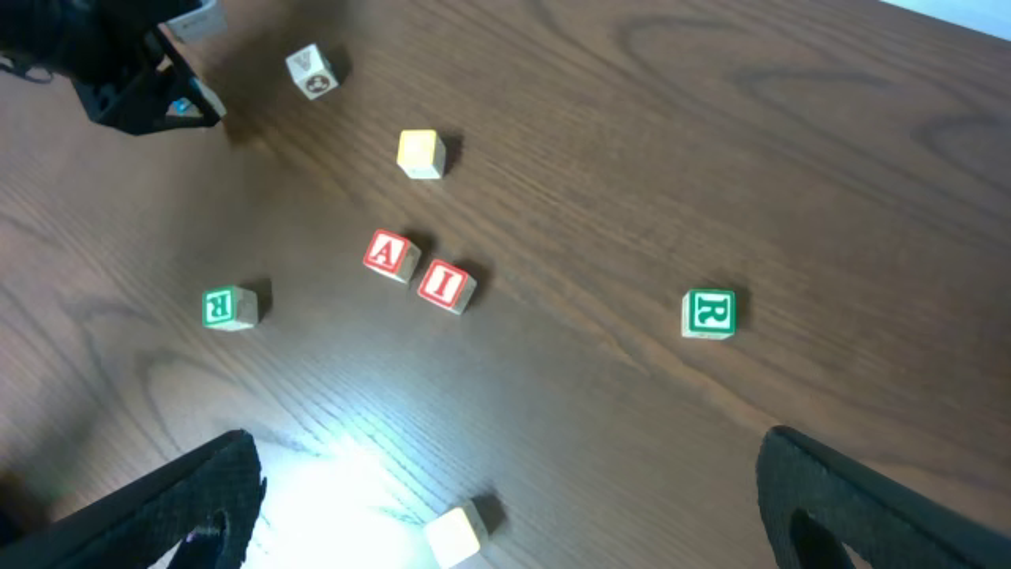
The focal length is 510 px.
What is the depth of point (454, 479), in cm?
38.1
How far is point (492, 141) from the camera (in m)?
0.436
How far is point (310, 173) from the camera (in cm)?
46.3
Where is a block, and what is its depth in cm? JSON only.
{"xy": [706, 307], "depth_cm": 34.5}
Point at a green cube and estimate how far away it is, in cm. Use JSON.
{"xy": [229, 308], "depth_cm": 41.3}
